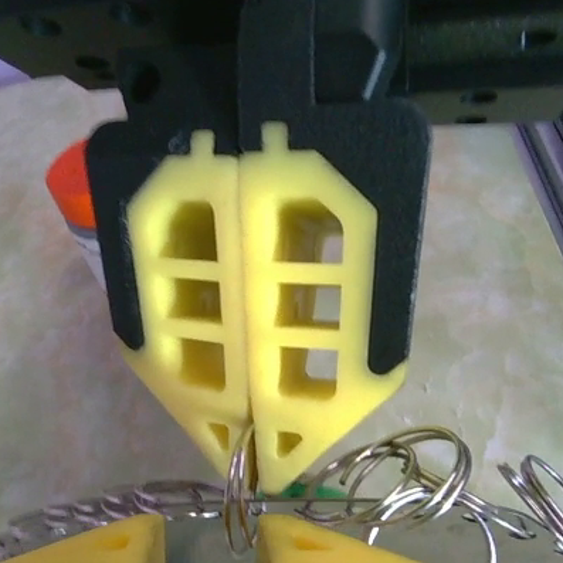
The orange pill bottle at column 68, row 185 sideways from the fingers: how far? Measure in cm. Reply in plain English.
The arm's lateral step to align the jaws with the orange pill bottle at column 68, row 185 is 6.4 cm to the left.

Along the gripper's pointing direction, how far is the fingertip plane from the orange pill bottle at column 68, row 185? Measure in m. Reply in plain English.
In the pointing direction, the distance still to close between the jaws and the orange pill bottle at column 68, row 185 is 0.178 m.

